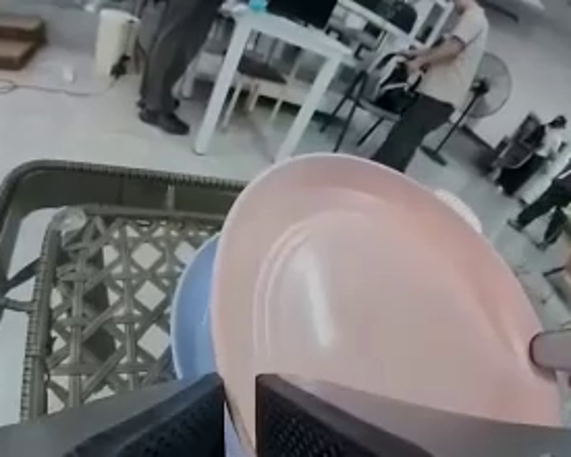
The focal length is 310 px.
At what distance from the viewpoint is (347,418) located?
7.9 cm

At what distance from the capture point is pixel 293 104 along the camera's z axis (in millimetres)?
2696

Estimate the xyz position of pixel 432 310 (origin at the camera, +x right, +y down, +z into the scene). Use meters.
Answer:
(0.097, 0.053, 0.197)

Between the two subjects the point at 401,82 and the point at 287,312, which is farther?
the point at 401,82

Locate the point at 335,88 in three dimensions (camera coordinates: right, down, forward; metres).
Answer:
(0.504, -1.340, 2.887)

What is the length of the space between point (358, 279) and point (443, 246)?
8.1cm

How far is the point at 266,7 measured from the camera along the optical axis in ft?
4.147

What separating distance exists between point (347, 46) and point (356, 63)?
0.191 metres

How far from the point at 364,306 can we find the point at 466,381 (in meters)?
0.086

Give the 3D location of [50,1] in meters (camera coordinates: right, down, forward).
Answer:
(-1.798, -1.843, 1.723)

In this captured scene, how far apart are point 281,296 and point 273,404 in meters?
0.064

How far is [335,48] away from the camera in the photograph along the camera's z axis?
55.02 inches

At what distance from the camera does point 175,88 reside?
6.356 feet

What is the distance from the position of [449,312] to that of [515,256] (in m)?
3.472

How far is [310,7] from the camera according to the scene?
4.441 feet

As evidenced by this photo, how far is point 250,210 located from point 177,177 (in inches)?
8.59

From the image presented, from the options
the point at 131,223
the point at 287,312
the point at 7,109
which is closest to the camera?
the point at 287,312

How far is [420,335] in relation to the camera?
0.184 meters

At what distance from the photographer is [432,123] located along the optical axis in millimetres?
1974

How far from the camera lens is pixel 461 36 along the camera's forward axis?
1.601m

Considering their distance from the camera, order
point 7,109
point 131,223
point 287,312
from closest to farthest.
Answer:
point 287,312 → point 131,223 → point 7,109

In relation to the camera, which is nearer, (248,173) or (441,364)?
(441,364)

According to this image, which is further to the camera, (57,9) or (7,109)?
(57,9)
